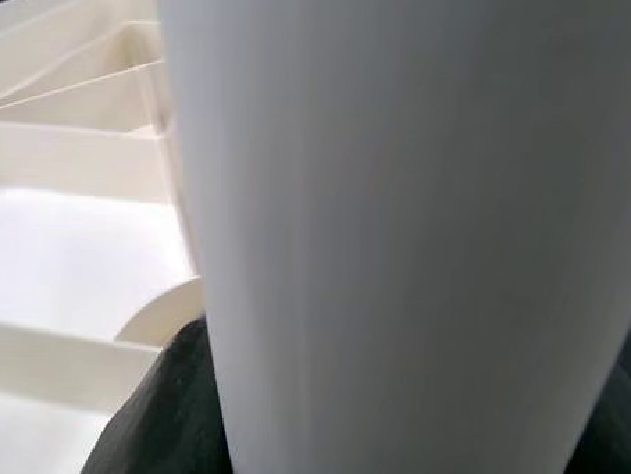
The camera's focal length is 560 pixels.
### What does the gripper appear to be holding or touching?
A smooth, plain grey object

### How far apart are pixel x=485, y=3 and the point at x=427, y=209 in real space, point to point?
0.7in

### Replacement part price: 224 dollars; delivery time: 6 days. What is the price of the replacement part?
224 dollars

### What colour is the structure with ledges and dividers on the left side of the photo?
It is white to cream.

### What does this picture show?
A smooth, plain grey object fills most of the close-up view between dark gripper parts, with a white structure of ledges and dividers on the left.

